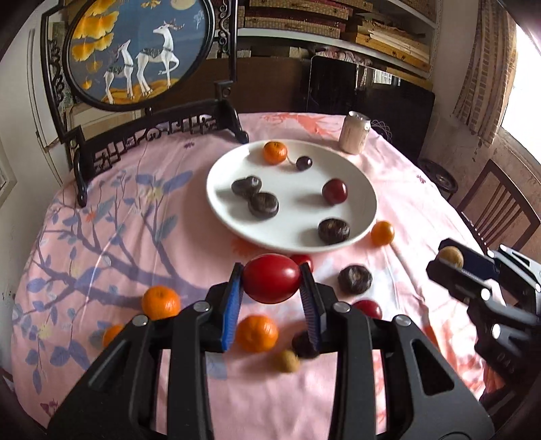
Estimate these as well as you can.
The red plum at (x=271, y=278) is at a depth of 105 millimetres.
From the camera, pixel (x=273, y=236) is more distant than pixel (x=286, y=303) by 51 millimetres.
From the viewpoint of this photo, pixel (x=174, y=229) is 259 millimetres away.
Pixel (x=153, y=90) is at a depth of 307 millimetres.
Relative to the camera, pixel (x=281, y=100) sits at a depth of 1033 millimetres.
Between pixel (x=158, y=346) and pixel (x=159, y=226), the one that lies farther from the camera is pixel (x=159, y=226).
